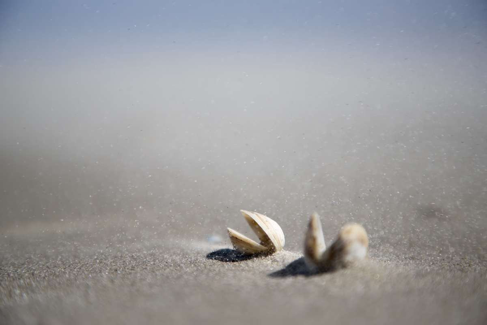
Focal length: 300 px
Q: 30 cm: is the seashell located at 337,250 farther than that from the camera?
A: No.
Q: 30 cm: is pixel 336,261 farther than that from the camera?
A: No.
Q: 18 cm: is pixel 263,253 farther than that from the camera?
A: Yes.
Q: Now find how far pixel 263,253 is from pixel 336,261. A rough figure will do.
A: Approx. 0.08 m.
